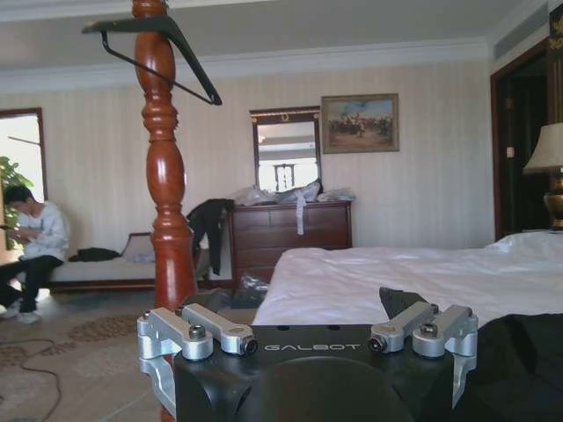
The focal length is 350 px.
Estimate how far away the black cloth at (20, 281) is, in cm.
311.4
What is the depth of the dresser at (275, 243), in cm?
334.2
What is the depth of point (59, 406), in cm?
158.0
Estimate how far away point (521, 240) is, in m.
1.661
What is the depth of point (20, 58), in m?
3.511
